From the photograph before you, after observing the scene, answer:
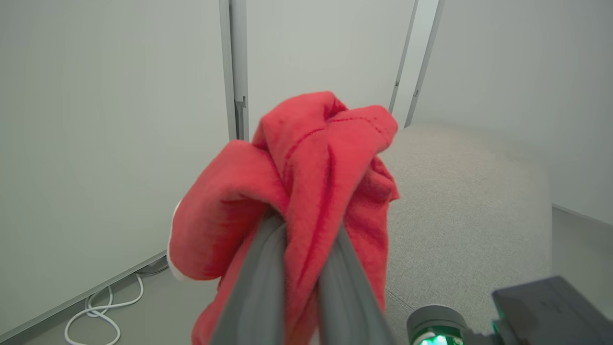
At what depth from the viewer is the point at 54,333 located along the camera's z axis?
0.536m

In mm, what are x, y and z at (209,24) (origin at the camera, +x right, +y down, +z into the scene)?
(-235, -342, 558)

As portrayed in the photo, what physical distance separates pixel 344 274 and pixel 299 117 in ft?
0.162

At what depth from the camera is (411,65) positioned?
3.860 feet

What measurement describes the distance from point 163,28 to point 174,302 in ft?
2.324

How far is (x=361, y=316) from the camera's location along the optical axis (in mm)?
54

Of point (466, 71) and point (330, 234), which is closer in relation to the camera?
point (330, 234)

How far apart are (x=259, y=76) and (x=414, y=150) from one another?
53.6cm

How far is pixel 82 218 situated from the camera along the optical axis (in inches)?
20.02

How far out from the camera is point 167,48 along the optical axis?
0.513m

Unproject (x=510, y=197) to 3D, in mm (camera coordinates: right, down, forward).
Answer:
(498, 79, 551)

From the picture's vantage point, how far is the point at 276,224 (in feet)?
0.246

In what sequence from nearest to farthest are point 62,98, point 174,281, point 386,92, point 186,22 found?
1. point 62,98
2. point 186,22
3. point 174,281
4. point 386,92

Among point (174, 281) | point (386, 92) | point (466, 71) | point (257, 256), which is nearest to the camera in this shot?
point (257, 256)

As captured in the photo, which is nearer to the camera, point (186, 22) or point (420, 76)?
point (186, 22)

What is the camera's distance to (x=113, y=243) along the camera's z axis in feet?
1.899

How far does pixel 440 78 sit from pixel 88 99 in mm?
1303

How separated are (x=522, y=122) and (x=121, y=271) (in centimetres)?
153.5

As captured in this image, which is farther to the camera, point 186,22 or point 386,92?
point 386,92

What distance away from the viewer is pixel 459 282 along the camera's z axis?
13.85 inches

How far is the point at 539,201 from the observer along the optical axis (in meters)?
0.565

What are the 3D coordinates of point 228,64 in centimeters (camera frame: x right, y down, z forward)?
(-21.1, -27.4, 63.4)

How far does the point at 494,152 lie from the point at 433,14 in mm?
688
